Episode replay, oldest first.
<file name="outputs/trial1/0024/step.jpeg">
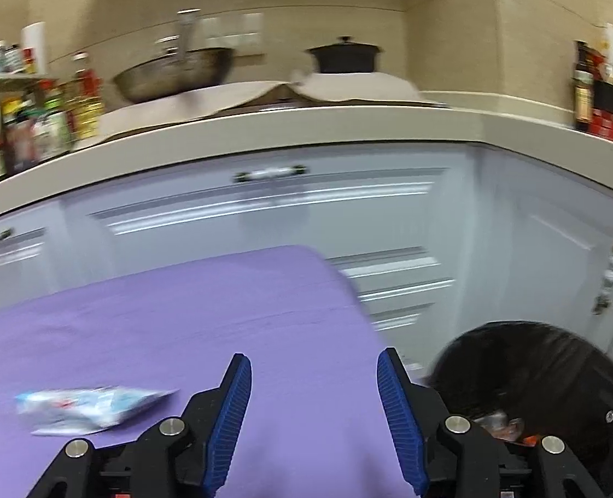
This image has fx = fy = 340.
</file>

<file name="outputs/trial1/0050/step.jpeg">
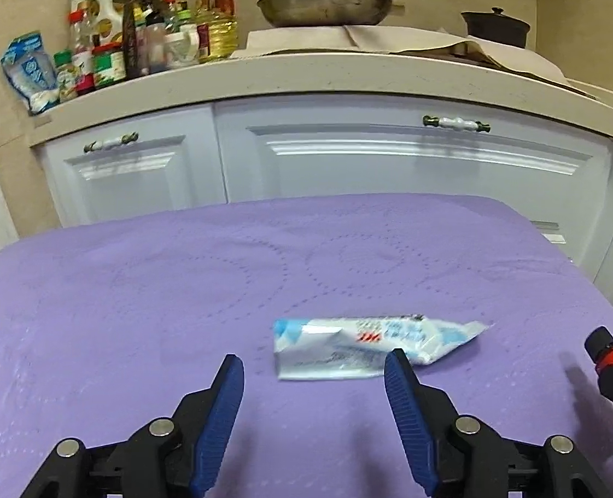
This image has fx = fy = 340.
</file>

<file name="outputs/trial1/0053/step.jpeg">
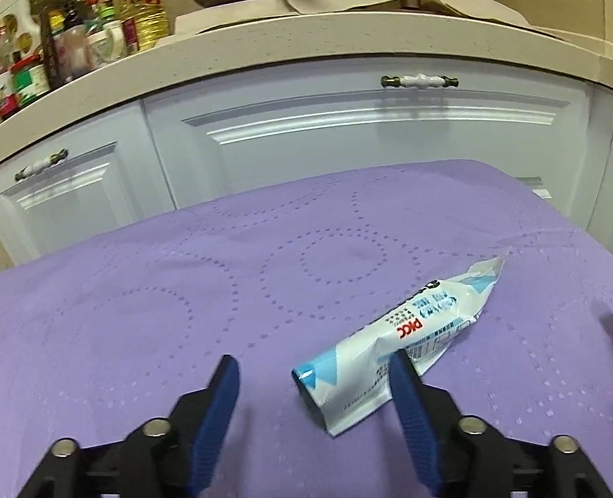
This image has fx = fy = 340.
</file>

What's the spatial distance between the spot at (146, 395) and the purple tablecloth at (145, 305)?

7.6 centimetres

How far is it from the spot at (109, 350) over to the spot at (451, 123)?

52.9 centimetres

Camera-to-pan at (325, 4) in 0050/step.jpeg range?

54.4 centimetres

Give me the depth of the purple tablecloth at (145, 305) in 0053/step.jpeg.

21.3 centimetres

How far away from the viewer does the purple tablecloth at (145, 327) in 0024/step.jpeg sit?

30.1 centimetres

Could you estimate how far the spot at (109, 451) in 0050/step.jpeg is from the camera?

6.5 centimetres

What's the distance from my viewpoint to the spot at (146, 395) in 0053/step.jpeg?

15.4 centimetres

